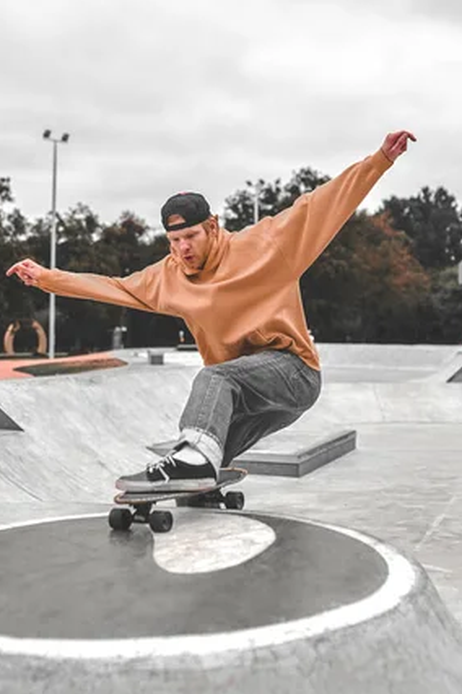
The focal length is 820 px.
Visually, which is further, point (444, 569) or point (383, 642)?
point (444, 569)

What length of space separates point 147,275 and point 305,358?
0.97 m

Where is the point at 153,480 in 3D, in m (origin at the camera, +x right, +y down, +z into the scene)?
(-0.34, 0.59, 3.60)

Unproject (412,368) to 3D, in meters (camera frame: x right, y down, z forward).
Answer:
(6.34, 0.73, 28.60)

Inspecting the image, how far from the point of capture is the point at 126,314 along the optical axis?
51.5 meters

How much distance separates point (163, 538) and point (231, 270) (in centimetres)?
140

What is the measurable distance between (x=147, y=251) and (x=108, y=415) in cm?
4384

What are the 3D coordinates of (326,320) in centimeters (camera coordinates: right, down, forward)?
(604, -166, 5181)

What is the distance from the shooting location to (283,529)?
12.2 ft

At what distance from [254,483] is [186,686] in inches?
269

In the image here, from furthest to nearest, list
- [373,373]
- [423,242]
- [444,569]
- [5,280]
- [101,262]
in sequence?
1. [423,242]
2. [101,262]
3. [5,280]
4. [373,373]
5. [444,569]

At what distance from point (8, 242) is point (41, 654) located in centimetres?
3804

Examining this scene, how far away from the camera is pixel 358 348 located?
3547cm

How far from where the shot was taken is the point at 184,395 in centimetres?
1329

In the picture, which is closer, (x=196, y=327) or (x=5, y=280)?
(x=196, y=327)

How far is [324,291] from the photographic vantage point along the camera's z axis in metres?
50.2

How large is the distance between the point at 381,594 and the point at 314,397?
1.68m

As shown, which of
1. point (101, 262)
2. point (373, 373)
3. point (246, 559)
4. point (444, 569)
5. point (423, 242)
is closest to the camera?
point (246, 559)

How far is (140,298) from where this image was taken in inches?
175

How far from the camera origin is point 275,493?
8478mm

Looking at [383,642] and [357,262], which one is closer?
[383,642]

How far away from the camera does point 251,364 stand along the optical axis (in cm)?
399

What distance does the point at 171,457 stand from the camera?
3624mm
